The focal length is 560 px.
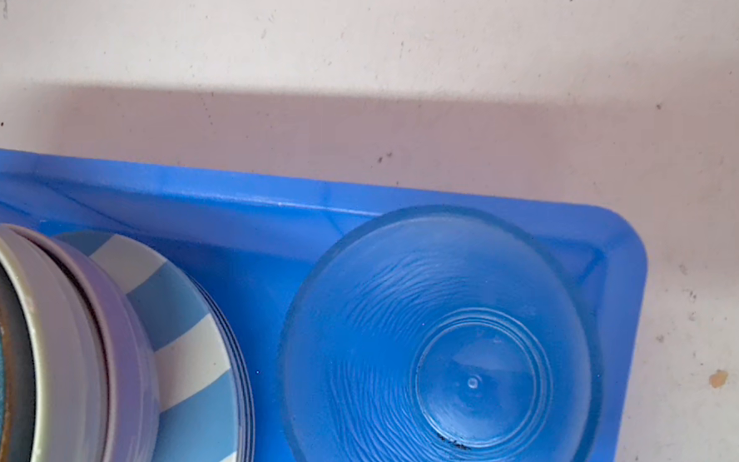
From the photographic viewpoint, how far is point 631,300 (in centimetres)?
18.0

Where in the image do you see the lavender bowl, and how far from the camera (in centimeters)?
(128, 350), 21.7 centimeters

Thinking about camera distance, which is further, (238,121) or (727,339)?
(238,121)

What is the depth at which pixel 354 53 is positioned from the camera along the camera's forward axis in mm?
339

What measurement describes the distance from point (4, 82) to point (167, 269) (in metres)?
0.244

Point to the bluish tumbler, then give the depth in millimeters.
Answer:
[436, 377], 275 millimeters

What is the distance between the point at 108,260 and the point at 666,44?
29.4cm

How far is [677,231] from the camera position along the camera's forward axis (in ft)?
0.901

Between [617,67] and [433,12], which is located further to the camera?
[433,12]

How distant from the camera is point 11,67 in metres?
0.410

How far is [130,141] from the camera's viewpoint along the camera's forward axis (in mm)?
366

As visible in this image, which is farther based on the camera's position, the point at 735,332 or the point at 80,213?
the point at 80,213

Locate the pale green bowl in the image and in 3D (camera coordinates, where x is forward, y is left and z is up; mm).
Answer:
(55,377), at (171, 105, -46)

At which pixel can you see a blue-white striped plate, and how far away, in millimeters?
(195, 377), 263 millimeters

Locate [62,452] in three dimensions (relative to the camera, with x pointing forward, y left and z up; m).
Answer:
(0.169, 0.103, -0.069)

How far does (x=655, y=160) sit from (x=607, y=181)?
0.021m

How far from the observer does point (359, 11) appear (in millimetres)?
345

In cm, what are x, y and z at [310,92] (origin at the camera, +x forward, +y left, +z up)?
(34.0, 3.7, 7.3)

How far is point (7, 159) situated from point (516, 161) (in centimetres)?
25.0

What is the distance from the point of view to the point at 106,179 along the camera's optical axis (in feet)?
0.786

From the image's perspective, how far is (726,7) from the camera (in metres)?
0.296
